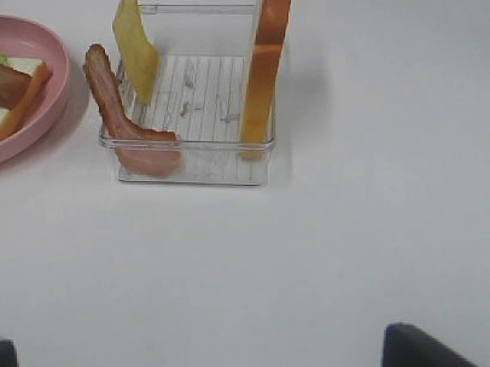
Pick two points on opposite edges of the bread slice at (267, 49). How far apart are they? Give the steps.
Real size ≈ 2.0 cm
Edge pixels: (252, 47), (280, 52)
Apparent size = √((280 - 252)² + (52 - 47)²) = 28 px
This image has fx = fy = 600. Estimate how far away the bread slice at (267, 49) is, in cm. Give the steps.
Distance = focal length × real size / apparent size = 600 × 2.0 / 28 = 42.9 cm
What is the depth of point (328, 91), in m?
0.548
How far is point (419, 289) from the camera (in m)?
0.407
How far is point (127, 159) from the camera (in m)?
0.468
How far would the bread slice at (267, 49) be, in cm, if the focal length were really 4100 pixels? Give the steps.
Distance = focal length × real size / apparent size = 4100 × 2.0 / 28 = 292.9 cm
